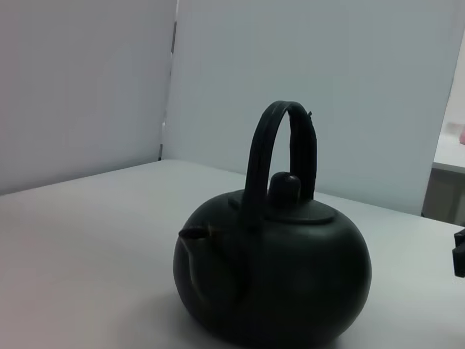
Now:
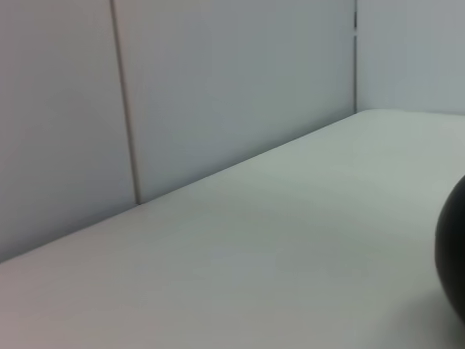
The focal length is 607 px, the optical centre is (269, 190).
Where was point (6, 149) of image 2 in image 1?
out of view
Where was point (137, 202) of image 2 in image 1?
out of view
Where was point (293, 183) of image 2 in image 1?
[88, 208]
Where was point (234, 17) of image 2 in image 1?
[56, 60]
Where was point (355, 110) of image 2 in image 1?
[159, 158]
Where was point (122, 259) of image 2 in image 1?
out of view
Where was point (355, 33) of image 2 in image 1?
[168, 93]
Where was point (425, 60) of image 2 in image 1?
[222, 126]
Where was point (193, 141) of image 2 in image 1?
[0, 159]
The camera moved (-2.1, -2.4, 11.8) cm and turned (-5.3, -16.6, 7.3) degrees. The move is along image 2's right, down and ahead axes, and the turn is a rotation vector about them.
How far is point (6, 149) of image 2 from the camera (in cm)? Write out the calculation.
Match in image 1: out of view, so can't triangulate
Depth ≈ 40.2 cm
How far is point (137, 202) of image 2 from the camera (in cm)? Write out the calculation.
Match in image 1: out of view, so can't triangulate
Depth ≈ 51.0 cm
